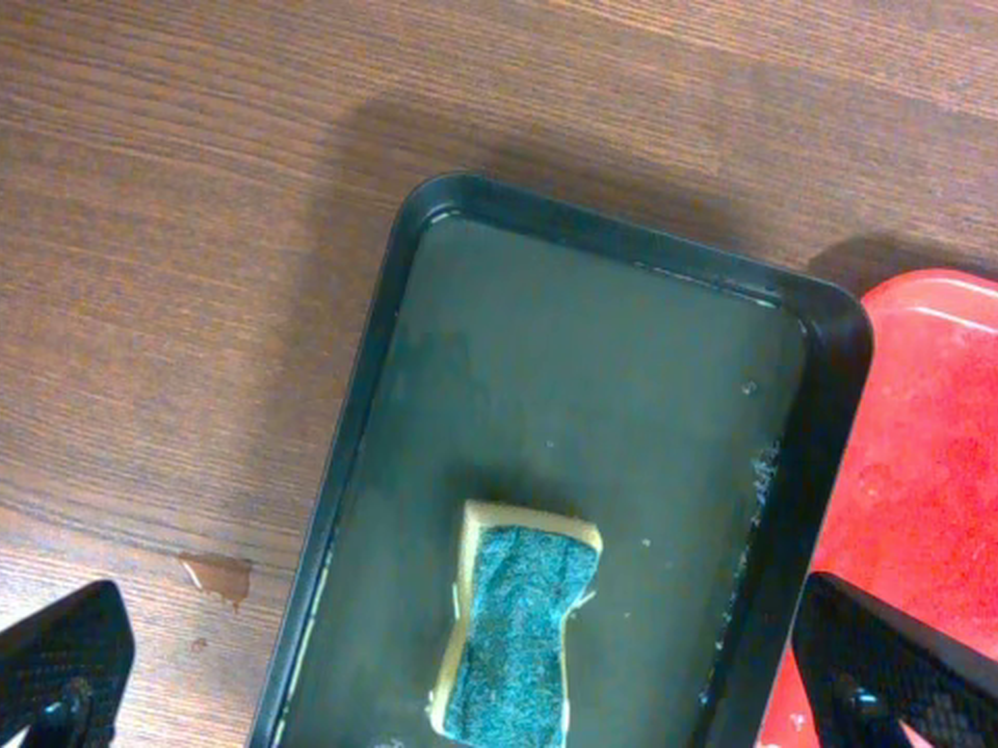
Horizontally, is the gripper to the left or right of the sponge at pixel (529,559) in the frame?
A) left B) right
A)

OK, so which way does the dark tray at pixel (612,372) need to be slid to line up with the gripper, left or right in this view?
A) left B) right
A)

Which way in the image, up or down, should the robot move the sponge at pixel (529,559) to put it at the dark tray at pixel (612,372)?
A) up B) down
A)

Is advancing the gripper 0.3 meters enough to take its fingertips past the dark tray at pixel (612,372)?
A) No B) Yes
B)

